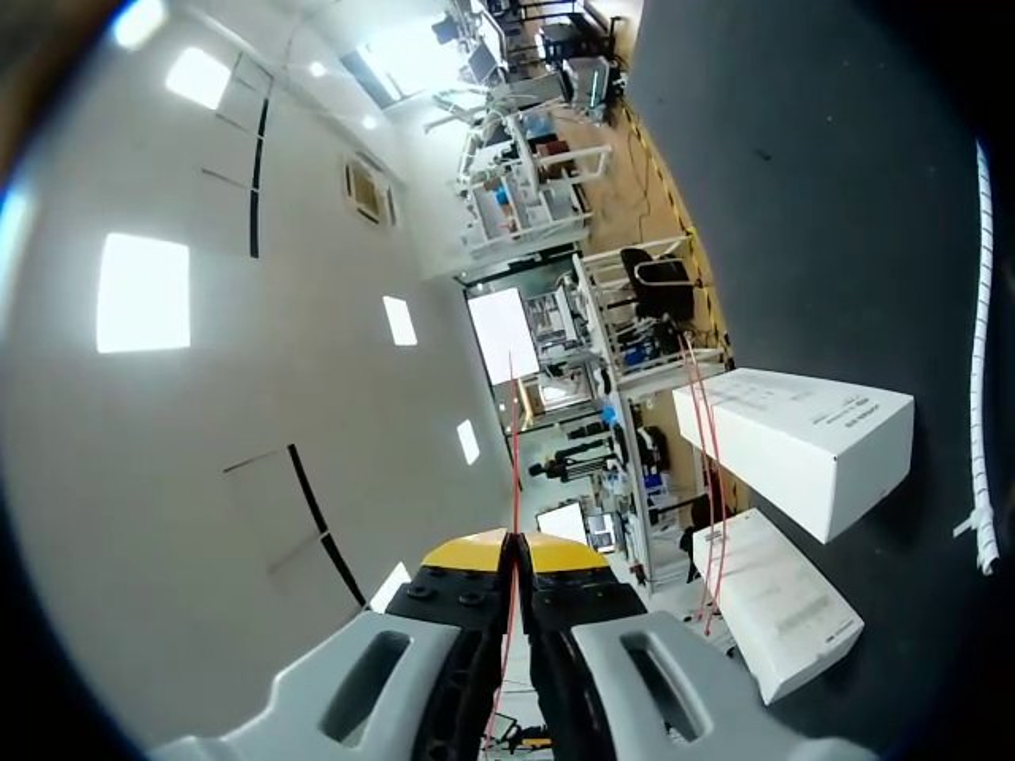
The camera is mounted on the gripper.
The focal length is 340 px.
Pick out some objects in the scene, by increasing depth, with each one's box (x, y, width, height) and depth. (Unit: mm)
- black office chair: [620, 247, 84, 76], 1172 mm
- white metal workbench: [573, 236, 152, 347], 1843 mm
- computer monitor: [587, 512, 32, 41], 2395 mm
- computer monitor: [536, 501, 52, 44], 2395 mm

